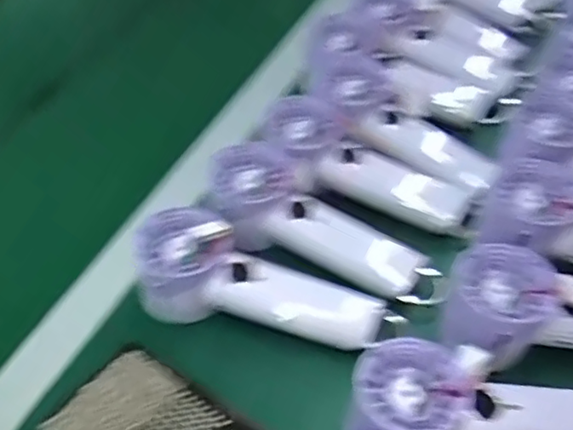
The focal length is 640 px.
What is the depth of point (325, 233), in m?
0.45
